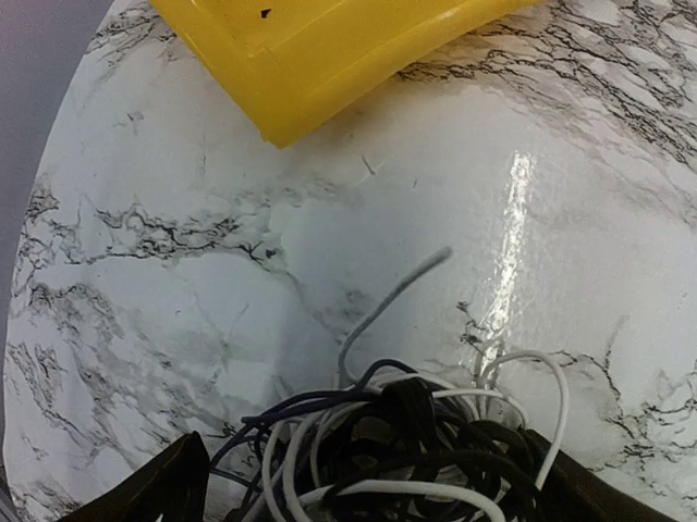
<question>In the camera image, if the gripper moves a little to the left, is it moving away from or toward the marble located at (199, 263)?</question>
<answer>toward</answer>
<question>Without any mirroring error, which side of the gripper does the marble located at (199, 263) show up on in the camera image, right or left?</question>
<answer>left</answer>
